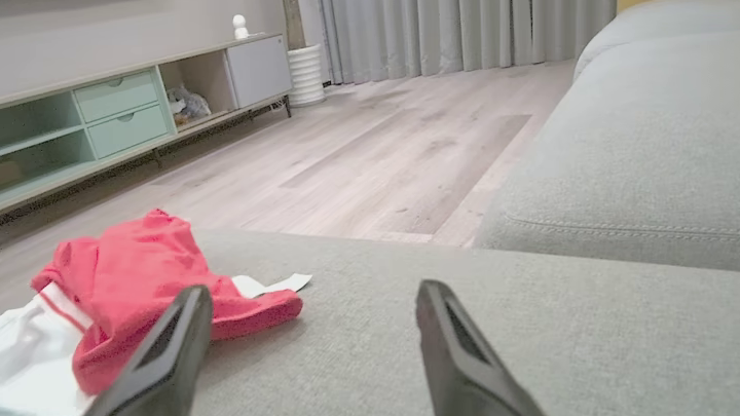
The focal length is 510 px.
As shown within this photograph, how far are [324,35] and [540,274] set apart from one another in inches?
159.79

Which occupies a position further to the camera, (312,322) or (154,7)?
(154,7)

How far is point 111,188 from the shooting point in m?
2.30

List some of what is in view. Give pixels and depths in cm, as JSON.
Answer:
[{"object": "garment", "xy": [111, 301], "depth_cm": 27.4}, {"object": "low TV cabinet", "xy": [80, 125], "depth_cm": 199.2}]

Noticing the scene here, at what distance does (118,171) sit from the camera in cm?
253.8

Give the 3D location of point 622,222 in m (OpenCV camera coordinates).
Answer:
(0.236, 0.015, 0.511)

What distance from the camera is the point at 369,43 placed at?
4017mm

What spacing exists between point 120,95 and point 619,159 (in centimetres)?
210.3

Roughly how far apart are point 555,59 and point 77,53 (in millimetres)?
2848

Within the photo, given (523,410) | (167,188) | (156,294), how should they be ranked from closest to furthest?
(523,410)
(156,294)
(167,188)

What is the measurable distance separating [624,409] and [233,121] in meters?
3.35

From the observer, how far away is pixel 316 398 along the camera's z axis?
252 millimetres

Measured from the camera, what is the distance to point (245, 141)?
2.80 m

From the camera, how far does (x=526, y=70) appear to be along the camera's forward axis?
337.6 centimetres

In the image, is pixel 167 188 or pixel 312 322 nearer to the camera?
pixel 312 322

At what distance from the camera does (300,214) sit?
1610 mm

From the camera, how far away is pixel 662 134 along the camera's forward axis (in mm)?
632

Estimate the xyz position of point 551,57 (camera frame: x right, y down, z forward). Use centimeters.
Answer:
(115.2, -96.2, 354.0)
